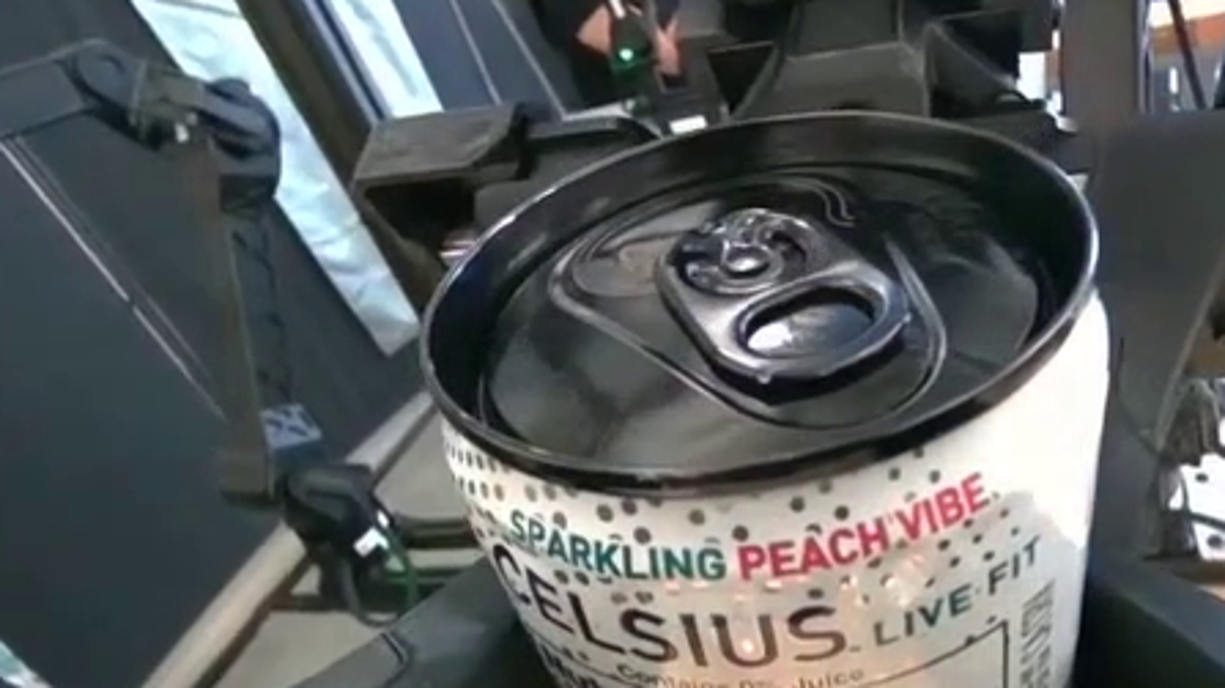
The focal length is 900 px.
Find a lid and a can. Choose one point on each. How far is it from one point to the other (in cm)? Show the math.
Lid: at (793, 286), depth ≈ 7.6 cm
Can: at (763, 344), depth ≈ 7.3 cm
Difference in the image plane ≈ 0.6 cm
Depth difference = 7.6 − 7.3 = 0.3 cm
Distance = √(difference in the image plane² + depth difference²) = √(0.6² + 0.3²) = 0.7 cm
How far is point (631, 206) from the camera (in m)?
0.093
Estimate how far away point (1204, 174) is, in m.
0.125
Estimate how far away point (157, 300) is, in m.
2.214
